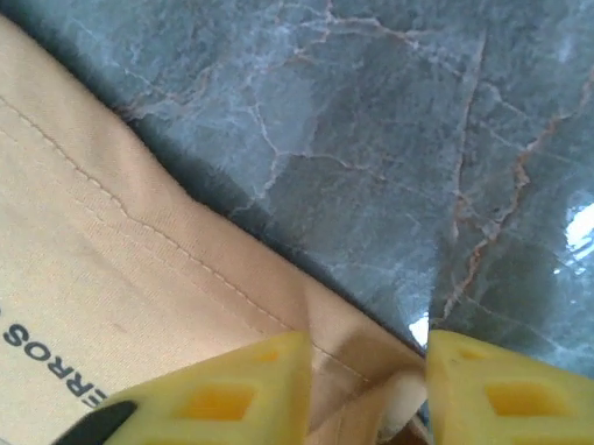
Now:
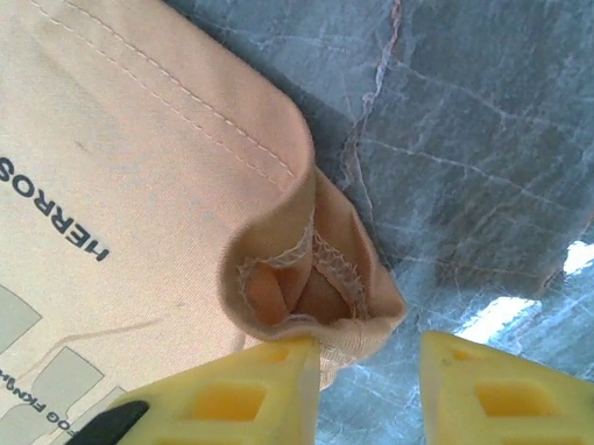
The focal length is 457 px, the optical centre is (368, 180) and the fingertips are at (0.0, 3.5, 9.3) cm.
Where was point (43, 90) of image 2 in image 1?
[82, 277]
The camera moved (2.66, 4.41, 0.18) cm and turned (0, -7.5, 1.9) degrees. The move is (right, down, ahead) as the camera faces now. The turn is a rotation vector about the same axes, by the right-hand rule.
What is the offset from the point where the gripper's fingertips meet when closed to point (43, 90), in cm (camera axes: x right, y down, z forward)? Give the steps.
Match in image 1: (82, 277)
Lens distortion: small
Corrected for the turn = (82, 277) rotated by (0, 7.5, -1.9) degrees = (162, 278)
Parallax in y = 278 - 90 = 188 px
Pixels from centre = 278 - 180 = 98 px
Depth = (focal length · move down - pixels from centre · move ahead) / parallax = (457 · 4.41 - 98 · 0.18) / 188 = (2015.37 - 17.64) / 188 = 1997.73 / 188 = 10.6 cm
Right of the camera = (x - centre x) · depth / focal length = (43 - 368) · 10.6 / 457 = -7.5 cm
Down from the camera = (y - centre y) · depth / focal length = (90 - 180) · 10.6 / 457 = -2.1 cm
Offset = (right, down, depth) - fingertips = (-7.5, -2.1, 10.6) - (0.0, 3.5, 9.3) = (-7.5, -5.6, 1.3) cm
Between the fingers? no
